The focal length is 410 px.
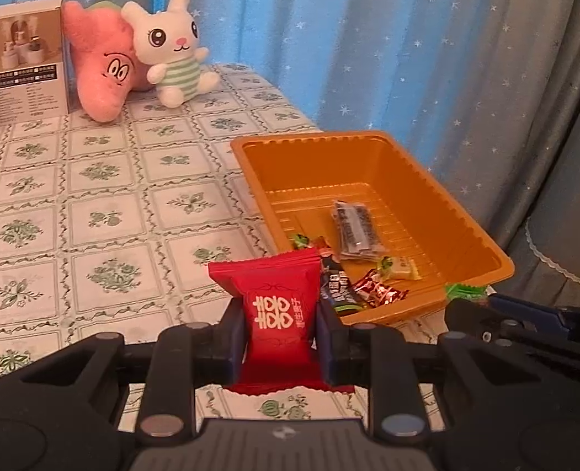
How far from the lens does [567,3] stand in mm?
797

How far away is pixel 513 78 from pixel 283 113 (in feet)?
2.497

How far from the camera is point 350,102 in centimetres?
100.6

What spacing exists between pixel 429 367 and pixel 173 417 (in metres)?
0.062

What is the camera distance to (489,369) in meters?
0.084

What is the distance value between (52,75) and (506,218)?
1.389 meters

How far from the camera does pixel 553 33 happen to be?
85.9 centimetres

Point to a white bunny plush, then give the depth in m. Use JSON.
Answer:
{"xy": [175, 52], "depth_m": 0.589}

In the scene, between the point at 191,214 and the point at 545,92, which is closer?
the point at 191,214

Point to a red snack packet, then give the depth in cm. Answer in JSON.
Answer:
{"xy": [277, 305], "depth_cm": 14.2}

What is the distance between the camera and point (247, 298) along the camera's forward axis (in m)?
0.145

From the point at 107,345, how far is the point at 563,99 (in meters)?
1.335

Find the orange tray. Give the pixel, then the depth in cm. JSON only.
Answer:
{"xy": [410, 167], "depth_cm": 48.4}

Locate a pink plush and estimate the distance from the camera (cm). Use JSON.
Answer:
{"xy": [104, 74], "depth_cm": 56.8}

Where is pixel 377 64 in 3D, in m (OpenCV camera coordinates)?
(0.213, -0.410, 0.918)

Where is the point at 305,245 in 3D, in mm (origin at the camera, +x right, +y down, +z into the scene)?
(16, 10, 418)

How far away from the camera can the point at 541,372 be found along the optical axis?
0.073 meters

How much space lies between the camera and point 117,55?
57.9 centimetres

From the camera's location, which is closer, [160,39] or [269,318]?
[269,318]

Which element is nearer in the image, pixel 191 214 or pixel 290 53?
pixel 191 214

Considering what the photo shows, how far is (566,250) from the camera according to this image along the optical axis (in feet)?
3.523
